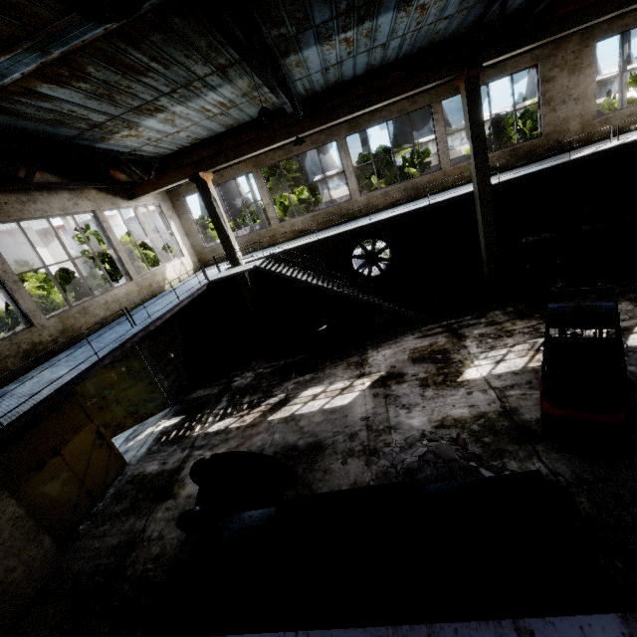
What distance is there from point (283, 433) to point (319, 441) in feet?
4.25

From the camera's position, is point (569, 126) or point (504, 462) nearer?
point (504, 462)

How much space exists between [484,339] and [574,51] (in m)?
11.9

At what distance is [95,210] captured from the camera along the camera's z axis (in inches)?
435

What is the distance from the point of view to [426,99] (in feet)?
43.1

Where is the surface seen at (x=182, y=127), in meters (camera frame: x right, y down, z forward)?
(-5.20, -7.29, 12.19)

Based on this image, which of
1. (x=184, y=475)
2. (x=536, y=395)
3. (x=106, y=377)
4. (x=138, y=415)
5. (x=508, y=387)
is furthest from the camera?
(x=138, y=415)

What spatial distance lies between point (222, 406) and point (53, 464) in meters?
4.76

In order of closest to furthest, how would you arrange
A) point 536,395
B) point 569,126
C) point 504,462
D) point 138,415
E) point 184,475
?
point 504,462 → point 536,395 → point 184,475 → point 138,415 → point 569,126

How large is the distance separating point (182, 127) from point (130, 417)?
441 inches

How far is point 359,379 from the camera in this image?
1034cm

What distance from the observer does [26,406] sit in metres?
5.53

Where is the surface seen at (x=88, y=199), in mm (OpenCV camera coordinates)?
(-7867, -4061, 10875)

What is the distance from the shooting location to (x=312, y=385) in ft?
35.8

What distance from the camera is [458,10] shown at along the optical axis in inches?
400

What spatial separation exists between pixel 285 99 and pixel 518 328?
9.74 metres

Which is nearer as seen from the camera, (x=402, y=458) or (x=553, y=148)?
(x=402, y=458)

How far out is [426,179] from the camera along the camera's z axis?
14312mm

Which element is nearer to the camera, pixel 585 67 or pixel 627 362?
pixel 627 362

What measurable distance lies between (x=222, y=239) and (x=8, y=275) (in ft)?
22.2

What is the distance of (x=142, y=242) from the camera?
1989 inches

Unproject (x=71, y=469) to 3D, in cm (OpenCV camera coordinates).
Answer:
(-658, 401, 848)

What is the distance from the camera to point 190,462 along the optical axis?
923 cm
